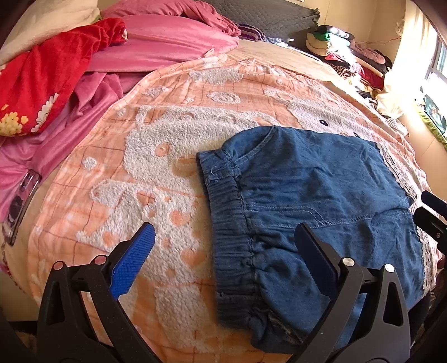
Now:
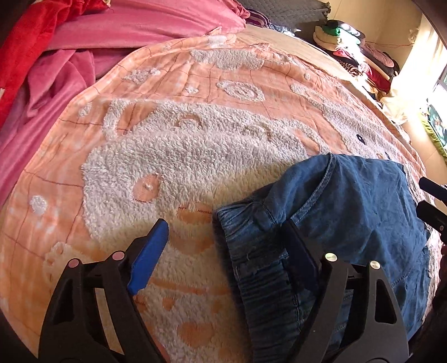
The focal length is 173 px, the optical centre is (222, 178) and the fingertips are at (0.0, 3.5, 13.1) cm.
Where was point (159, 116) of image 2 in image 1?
[169, 114]
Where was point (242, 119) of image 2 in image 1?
[218, 113]
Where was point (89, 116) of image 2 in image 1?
[125, 116]
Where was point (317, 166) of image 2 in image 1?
[260, 132]
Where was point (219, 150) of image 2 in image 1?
[202, 128]
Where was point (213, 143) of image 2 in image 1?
[199, 125]
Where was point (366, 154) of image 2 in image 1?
[324, 131]
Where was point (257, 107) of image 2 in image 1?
[231, 106]
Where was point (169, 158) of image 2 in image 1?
[175, 133]
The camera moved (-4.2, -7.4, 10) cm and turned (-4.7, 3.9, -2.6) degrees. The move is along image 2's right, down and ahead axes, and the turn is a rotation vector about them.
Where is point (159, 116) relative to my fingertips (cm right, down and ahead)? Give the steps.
In image 1: (169, 114)
Lens distortion: too large to triangulate
Estimated depth ≈ 15.4 cm
Right of the camera ≈ -6.2 cm
Down from the camera ≈ -6.1 cm
From the fingertips = (right, down, depth) − fingertips = (-6.2, -6.1, 15.4) − (0.0, 3.5, 13.1) = (-6.2, -9.6, 2.3) cm
Would the fingertips close on that exact spot? no
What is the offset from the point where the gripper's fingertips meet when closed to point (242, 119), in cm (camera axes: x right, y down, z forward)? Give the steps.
In image 1: (218, 113)
Lens distortion: small
Without the rotation = (218, 113) rotated by (4.7, -3.9, 2.6) degrees = (209, 96)
Parallax in x = 209 − 242 = -33 px
Pixels from centre = 209 − 222 = -13 px
Depth = (focal length × move right − pixels from centre × move ahead) / parallax = (173 × (-4.2) − (-13) × 10) / (-33) = (-726.6 − (-130)) / (-33) = -596.6 / (-33) = 18.1 cm
Right of the camera ≈ 2.2 cm
Down from the camera ≈ -6.4 cm
From the fingertips = (right, down, depth) − fingertips = (2.2, -6.4, 18.1) − (0.0, 3.5, 13.1) = (2.2, -9.9, 5.0) cm
Would the fingertips close on that exact spot? no
